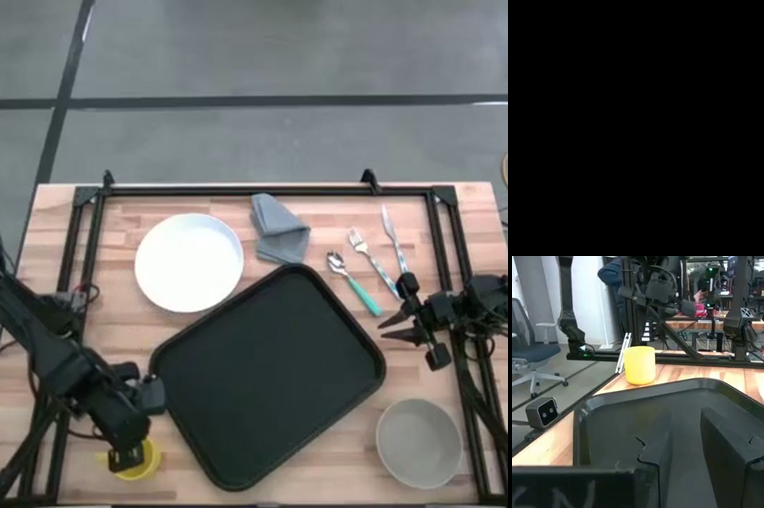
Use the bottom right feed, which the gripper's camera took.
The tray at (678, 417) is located 0.349 m from the end effector's fingertips.
